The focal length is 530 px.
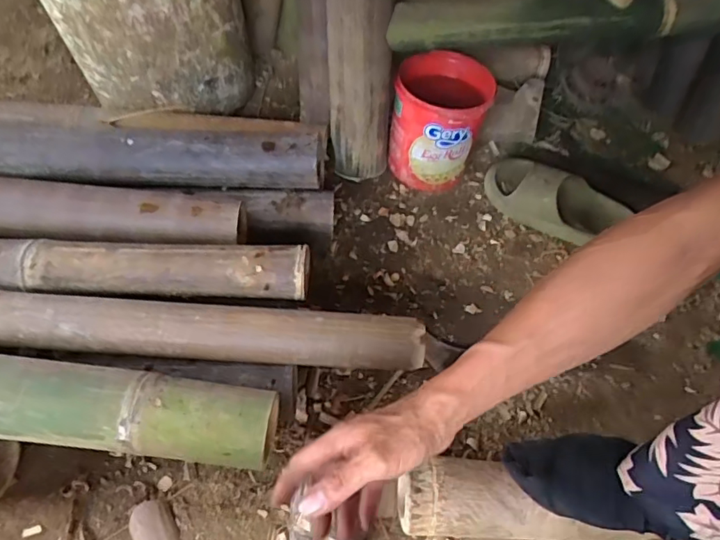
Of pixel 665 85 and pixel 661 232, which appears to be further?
pixel 665 85

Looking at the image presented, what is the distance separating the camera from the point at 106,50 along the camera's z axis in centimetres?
72.9

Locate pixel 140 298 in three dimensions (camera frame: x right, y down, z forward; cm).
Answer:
(-24.3, 3.2, 59.3)

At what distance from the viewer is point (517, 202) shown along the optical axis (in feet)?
2.555

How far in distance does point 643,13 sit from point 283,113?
1.879 feet

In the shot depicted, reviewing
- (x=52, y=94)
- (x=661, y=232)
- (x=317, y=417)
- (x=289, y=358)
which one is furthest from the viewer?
(x=52, y=94)

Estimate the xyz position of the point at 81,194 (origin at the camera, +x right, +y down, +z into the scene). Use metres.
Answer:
(-0.332, -0.090, 0.642)

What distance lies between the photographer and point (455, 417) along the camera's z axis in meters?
0.394

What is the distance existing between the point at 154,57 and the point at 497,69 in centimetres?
55.9

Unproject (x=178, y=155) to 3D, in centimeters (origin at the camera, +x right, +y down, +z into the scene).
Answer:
(-22.7, -14.3, 67.1)

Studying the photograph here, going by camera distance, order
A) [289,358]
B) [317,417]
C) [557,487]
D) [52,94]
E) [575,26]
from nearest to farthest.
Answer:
[557,487]
[289,358]
[317,417]
[575,26]
[52,94]

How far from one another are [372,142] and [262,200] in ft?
0.623

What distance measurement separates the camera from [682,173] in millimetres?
872

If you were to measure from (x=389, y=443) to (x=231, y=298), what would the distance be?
0.294 metres

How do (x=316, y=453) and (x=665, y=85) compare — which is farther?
(x=665, y=85)

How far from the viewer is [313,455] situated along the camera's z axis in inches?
16.50

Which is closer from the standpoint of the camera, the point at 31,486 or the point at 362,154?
the point at 31,486

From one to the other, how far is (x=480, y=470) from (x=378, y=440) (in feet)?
0.645

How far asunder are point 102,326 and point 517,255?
1.767 feet

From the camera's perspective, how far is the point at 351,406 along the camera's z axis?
0.636m

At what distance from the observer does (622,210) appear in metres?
0.778

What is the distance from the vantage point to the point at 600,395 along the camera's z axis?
2.146 feet

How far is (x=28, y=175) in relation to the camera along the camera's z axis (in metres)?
0.680
